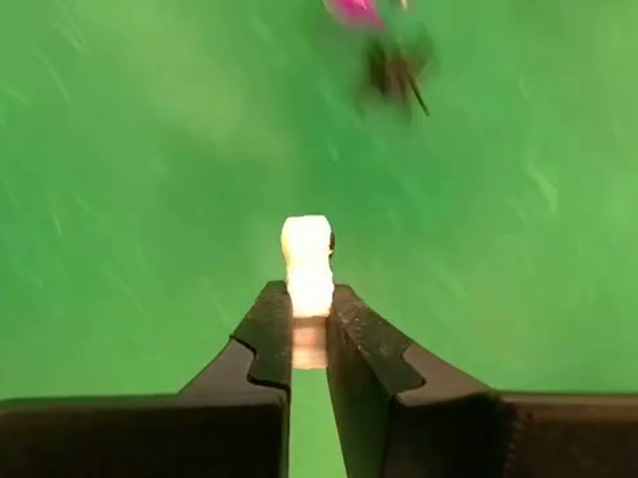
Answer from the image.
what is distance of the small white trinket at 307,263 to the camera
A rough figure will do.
0.11m
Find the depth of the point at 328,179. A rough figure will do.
0.17m
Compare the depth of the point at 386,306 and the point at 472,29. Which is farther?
The point at 386,306
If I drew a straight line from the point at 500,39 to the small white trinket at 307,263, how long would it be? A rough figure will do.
0.11m
